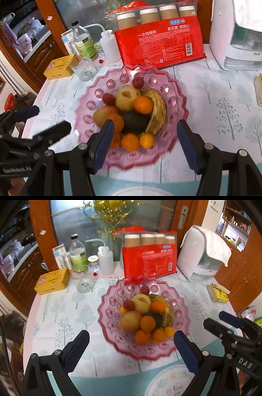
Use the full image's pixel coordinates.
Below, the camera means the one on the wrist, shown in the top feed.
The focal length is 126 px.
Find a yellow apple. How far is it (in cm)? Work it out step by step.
Position in the image: (127, 98)
Edges: (120, 110), (132, 86)
Size in pixels = sqrt((132 - 120)^2 + (110 - 86)^2) = 27 px
Actual size ≈ 6.8 cm
Distance = focal length * actual size / size in pixels = 126 * 6.8 / 27 = 31.7 cm
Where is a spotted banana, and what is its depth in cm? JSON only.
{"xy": [157, 109], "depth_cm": 28.0}
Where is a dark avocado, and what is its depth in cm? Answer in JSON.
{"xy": [134, 120], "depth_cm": 27.7}
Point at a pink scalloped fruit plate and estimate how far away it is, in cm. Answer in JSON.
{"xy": [171, 87], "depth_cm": 30.8}
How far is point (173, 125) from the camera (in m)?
0.26
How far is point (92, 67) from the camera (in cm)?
44.5
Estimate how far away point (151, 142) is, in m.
0.24
